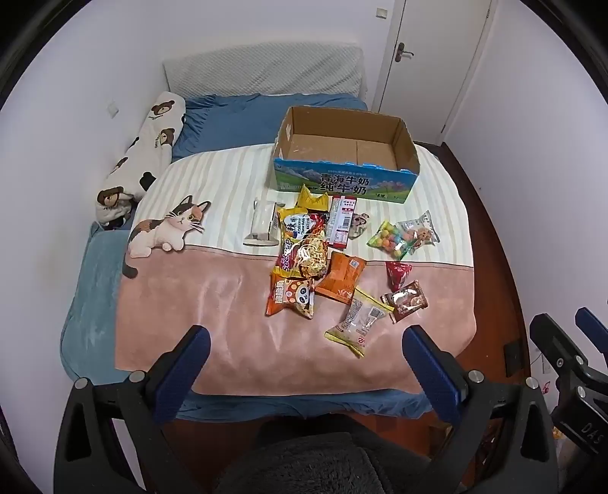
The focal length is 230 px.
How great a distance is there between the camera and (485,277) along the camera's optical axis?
138.7 centimetres

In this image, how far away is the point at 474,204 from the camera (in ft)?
5.522

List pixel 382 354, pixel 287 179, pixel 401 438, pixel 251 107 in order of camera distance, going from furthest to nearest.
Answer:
pixel 251 107
pixel 401 438
pixel 287 179
pixel 382 354

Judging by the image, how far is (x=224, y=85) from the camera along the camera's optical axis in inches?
53.21

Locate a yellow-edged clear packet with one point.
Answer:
(357,321)

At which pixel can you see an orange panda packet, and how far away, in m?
[291, 298], 0.436 m

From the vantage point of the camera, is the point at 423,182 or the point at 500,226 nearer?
the point at 423,182

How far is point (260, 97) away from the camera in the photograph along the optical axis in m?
1.413

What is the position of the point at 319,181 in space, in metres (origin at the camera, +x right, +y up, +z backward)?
(0.031, 0.175, -0.514)

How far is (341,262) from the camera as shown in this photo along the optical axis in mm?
469

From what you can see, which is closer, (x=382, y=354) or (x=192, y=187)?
(x=382, y=354)

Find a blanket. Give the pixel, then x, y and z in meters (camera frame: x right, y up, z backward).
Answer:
(213,304), at (-0.186, -0.094, -0.440)

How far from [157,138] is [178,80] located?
710 mm

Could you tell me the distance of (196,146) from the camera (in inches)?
45.34

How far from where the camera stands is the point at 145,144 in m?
0.992

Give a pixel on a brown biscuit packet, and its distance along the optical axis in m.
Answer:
(406, 301), 0.434 m

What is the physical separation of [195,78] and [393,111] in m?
1.734

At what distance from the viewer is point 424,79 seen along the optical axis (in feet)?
4.572

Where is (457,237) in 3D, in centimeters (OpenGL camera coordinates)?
(37.5, 5.0, -48.4)

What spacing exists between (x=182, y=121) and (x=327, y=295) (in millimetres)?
1472

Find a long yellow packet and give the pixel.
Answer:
(295, 238)

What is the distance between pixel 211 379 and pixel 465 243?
0.662 m

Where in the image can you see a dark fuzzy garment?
(304, 464)
